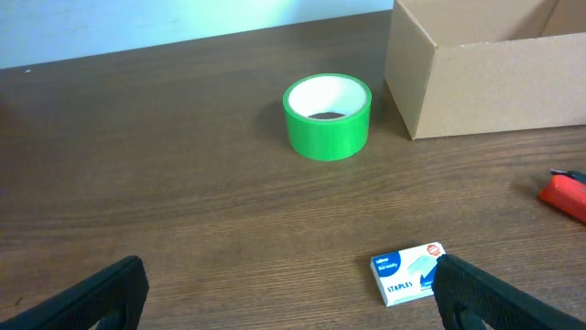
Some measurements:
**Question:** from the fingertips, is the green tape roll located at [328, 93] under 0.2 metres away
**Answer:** Nope.

